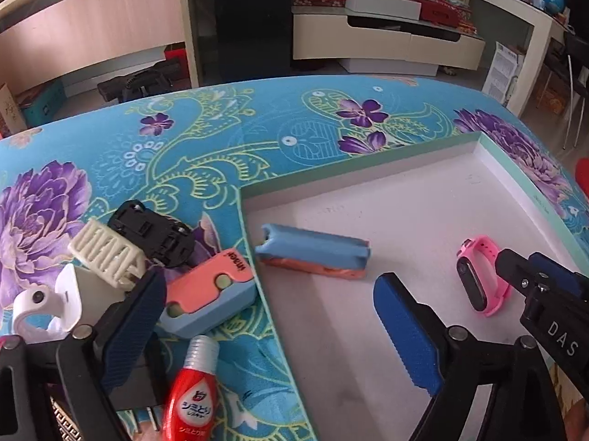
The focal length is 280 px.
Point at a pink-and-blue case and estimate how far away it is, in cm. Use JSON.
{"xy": [207, 297], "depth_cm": 16.5}
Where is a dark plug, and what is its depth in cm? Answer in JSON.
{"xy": [139, 389], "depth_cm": 11.5}
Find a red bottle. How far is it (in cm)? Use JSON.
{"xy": [189, 398], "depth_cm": 11.9}
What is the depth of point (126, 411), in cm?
12.1
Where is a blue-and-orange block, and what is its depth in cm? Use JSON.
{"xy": [313, 252], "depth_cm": 16.1}
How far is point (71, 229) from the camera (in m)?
0.215
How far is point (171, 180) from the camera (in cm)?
25.3
